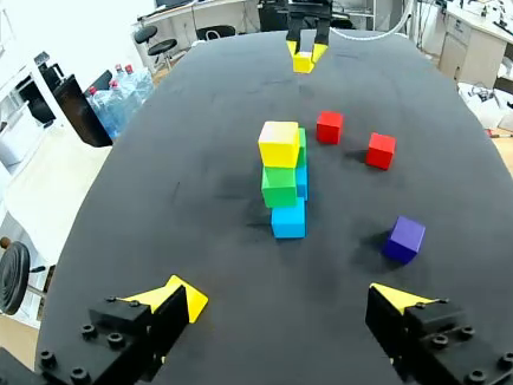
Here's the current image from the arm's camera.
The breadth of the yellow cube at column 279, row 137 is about 3 centimetres.
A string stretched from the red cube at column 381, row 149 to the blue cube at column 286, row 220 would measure 14 centimetres.
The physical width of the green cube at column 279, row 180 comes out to 3 centimetres.
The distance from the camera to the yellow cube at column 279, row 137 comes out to 21 centimetres.
